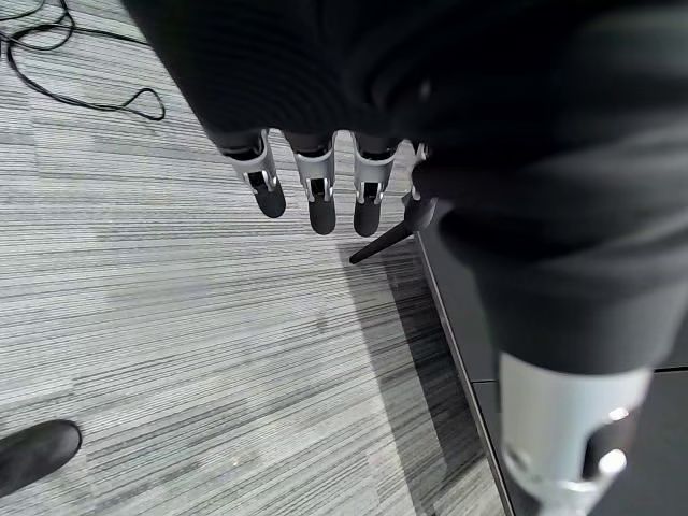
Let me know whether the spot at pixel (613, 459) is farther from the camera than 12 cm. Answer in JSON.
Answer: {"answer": false}
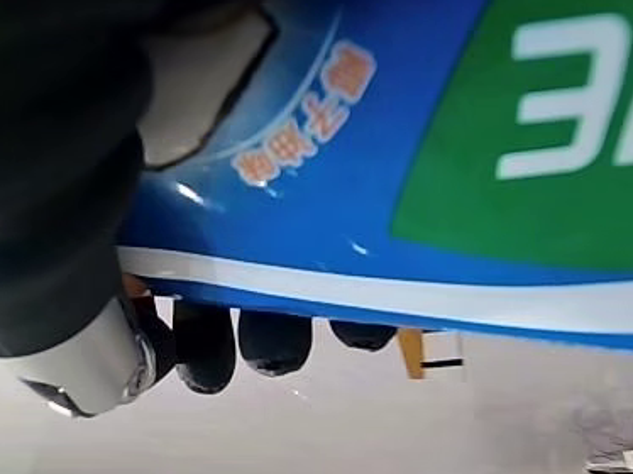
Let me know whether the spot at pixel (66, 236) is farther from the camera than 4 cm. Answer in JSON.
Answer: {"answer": true}
